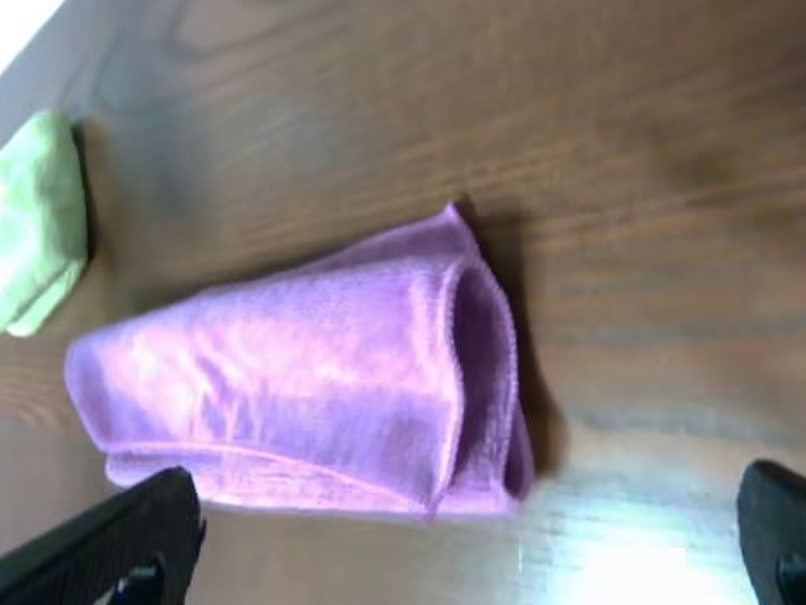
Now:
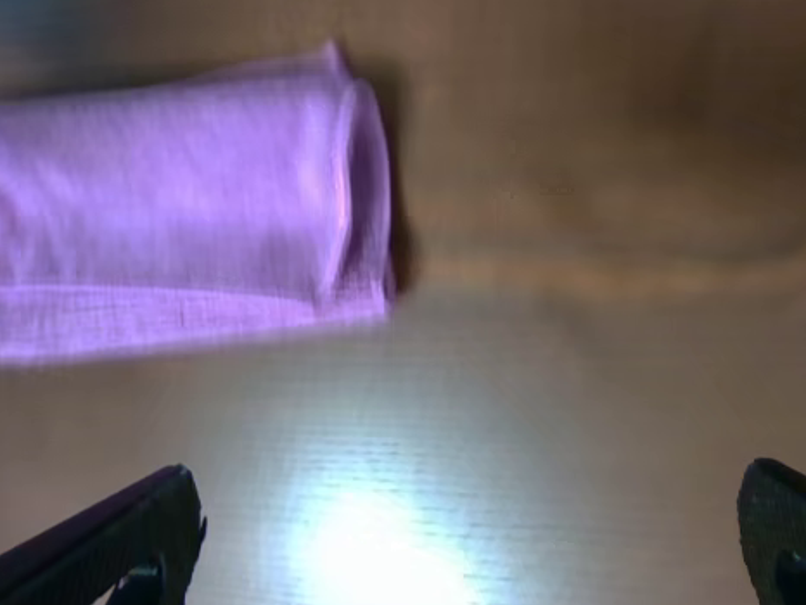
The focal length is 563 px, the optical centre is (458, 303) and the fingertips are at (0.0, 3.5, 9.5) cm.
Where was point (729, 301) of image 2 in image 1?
out of view
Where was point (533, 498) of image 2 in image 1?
out of view
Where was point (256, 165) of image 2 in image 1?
[381, 345]
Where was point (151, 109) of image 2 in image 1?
[293, 299]
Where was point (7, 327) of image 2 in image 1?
[222, 481]
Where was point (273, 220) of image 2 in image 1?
[400, 400]
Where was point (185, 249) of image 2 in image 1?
[335, 423]
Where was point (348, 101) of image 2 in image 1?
[448, 283]
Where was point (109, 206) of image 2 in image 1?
[284, 376]
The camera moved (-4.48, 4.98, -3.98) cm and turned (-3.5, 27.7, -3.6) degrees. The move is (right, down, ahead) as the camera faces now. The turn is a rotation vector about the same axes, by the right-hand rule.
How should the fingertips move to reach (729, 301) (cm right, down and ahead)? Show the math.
In image 1: out of view, so can't triangulate
Estimated depth ≈ 20.2 cm
Right of the camera = (x - centre x) * depth / focal length = (729 - 458) * 20.2 / 563 = 9.7 cm
Down from the camera = (y - centre y) * depth / focal length = (301 - 303) * 20.2 / 563 = -0.1 cm
From the fingertips = (right, down, depth) - fingertips = (9.7, -0.1, 20.2) - (0.0, 3.5, 9.5) = (9.7, -3.6, 10.7) cm
Between the fingers? no
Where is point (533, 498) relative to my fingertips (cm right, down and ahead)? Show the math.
In image 1: out of view, so can't triangulate
Estimated depth ≈ 21.8 cm
Right of the camera = (x - centre x) * depth / focal length = (533 - 458) * 21.8 / 563 = 2.9 cm
Down from the camera = (y - centre y) * depth / focal length = (498 - 303) * 21.8 / 563 = 7.6 cm
From the fingertips = (right, down, depth) - fingertips = (2.9, 7.6, 21.8) - (0.0, 3.5, 9.5) = (2.9, 4.1, 12.3) cm
Between the fingers? no
